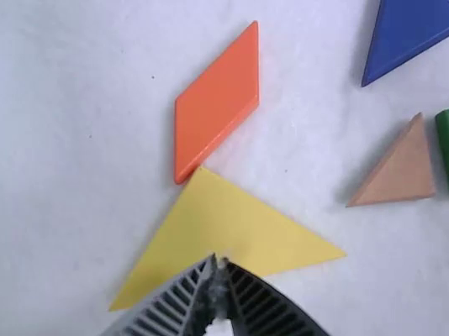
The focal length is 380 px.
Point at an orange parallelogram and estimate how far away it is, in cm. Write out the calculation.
Location: (216, 103)
Endpoints: (194, 80), (239, 124)
Size in pixels = √((239 − 194)² + (124 − 80)²) = 63 px
Physical size ≈ 2.6 cm
Distance = focal length × physical size ÷ size in pixels = 380 × 2.6 ÷ 63 = 15.7 cm
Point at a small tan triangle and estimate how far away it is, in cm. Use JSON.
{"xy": [400, 168], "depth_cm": 14.6}
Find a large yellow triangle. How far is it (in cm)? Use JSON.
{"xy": [228, 231], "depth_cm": 14.5}
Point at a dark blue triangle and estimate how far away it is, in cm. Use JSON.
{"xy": [409, 33], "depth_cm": 14.8}
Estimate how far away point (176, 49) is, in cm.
16.3
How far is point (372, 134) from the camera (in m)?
0.154
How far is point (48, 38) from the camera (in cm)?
16.7
